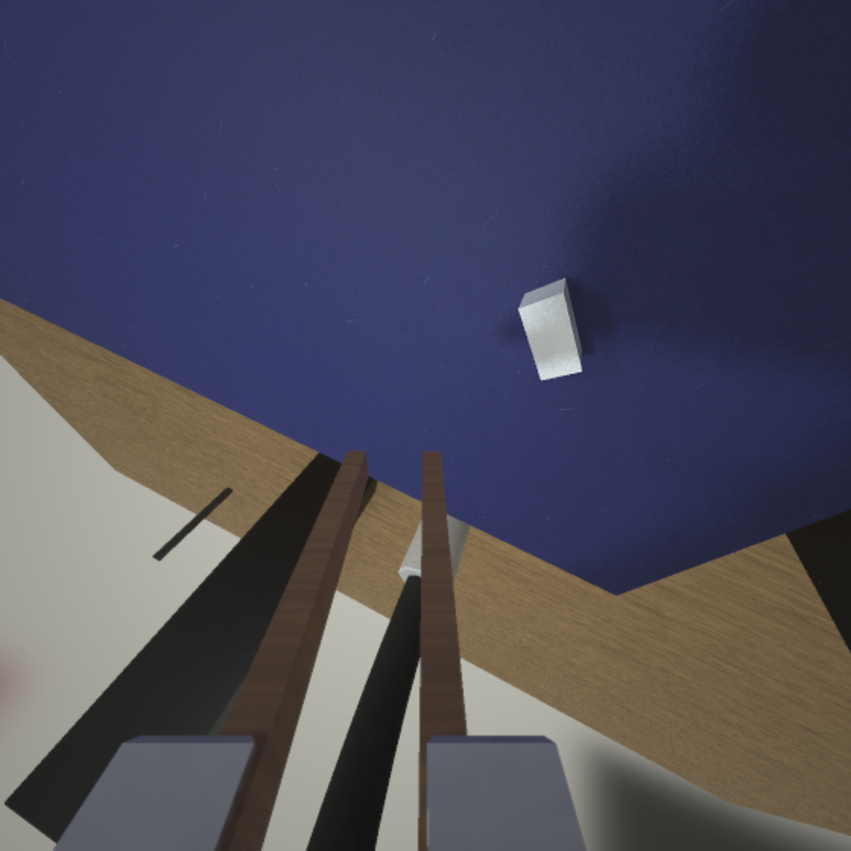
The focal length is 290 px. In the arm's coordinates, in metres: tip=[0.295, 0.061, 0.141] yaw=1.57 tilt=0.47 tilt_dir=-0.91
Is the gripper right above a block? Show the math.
Block: at (552, 330)
Going straight down, the gripper lands at: (478, 327)
Offset right in the picture ≈ 0.043 m
Offset up in the picture ≈ 0.016 m
Picture right, in the arm's axes = (cos(yaw), sin(yaw)) = (cos(1.57), sin(1.57)) = (0.001, 1.000)
Picture up, in the arm's axes = (-sin(yaw), cos(yaw)) = (-1.000, 0.001)
Move = offset right × picture right + offset up × picture up = 0.043 × (0.001, 1.000) + 0.016 × (-1.000, 0.001) = (-0.016, 0.043) m
Target = tip + move = (0.295, 0.061) + (-0.016, 0.043) = (0.279, 0.104) m
Length of the move = √((-0.016)² + 0.043²) = 0.046 m
Lined up (within 0.02 m)? 0.046 ≥ 0.02, so no
